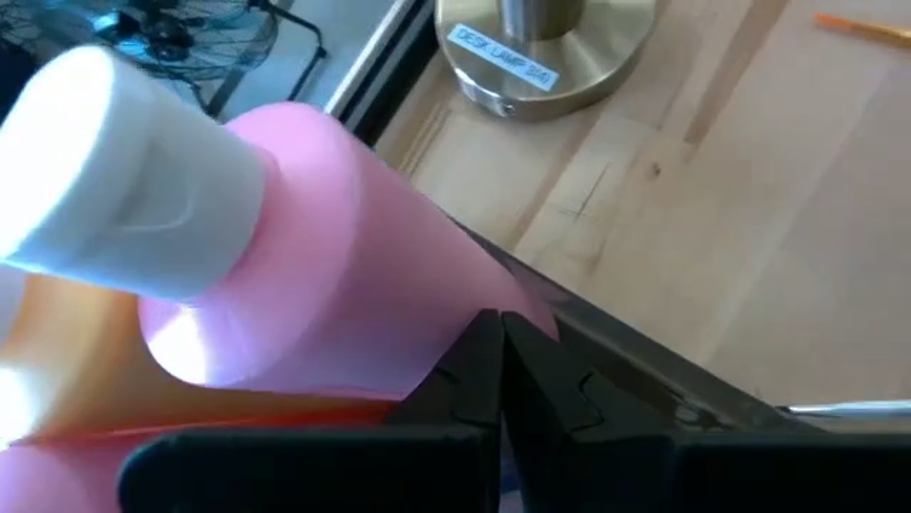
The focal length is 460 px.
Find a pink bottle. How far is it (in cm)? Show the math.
Position in the image: (315, 284)
Endpoints: (178, 375), (344, 131)
Size in pixels = sqrt((344 - 178)^2 + (375 - 131)^2) = 295 px
Physical size: about 4.8 cm
Depth = focal length * physical size / size in pixels = 460 * 4.8 / 295 = 7.5 cm
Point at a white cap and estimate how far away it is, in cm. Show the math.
Position in the image: (134, 183)
Endpoints: (105, 285), (149, 79)
Size in pixels = sqrt((149 - 105)^2 + (285 - 79)^2) = 211 px
Physical size: about 2.8 cm
Depth = focal length * physical size / size in pixels = 460 * 2.8 / 211 = 6.1 cm
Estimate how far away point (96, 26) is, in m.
1.063
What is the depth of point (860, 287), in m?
0.161
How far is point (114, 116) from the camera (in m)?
0.054
